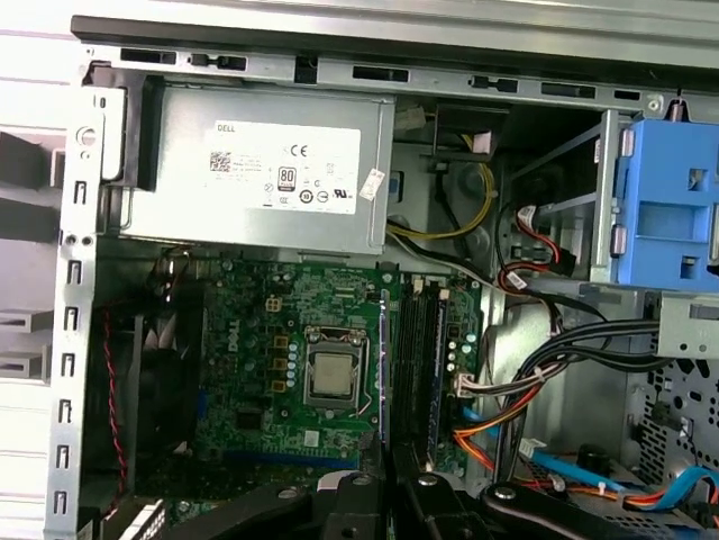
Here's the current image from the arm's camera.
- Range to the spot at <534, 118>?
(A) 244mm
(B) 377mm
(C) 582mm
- A
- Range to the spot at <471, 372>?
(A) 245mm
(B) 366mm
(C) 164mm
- B
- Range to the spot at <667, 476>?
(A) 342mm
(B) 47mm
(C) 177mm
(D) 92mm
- A
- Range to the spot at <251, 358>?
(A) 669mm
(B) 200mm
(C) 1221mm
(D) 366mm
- D
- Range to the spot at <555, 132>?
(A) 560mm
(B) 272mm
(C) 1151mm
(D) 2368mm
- B
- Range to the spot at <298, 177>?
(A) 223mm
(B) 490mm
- A
